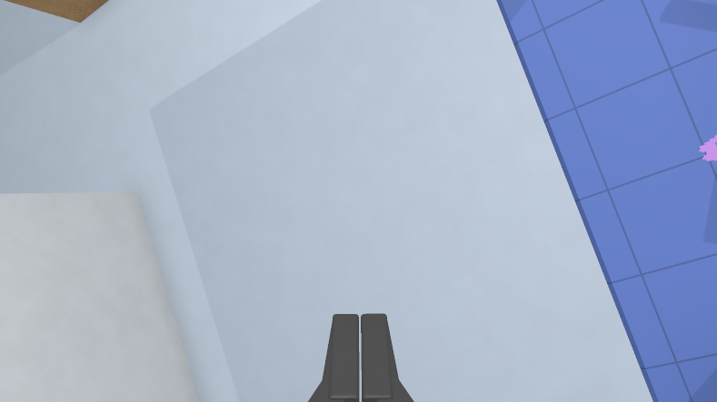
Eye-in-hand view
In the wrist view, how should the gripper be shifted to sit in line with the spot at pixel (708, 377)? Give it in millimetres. right by 132, then down by 36
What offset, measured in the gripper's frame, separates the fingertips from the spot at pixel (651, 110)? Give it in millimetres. right by 112, then up by 51, then forward by 68
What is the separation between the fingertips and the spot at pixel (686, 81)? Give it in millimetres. 153
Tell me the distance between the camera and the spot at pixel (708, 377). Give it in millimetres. 209
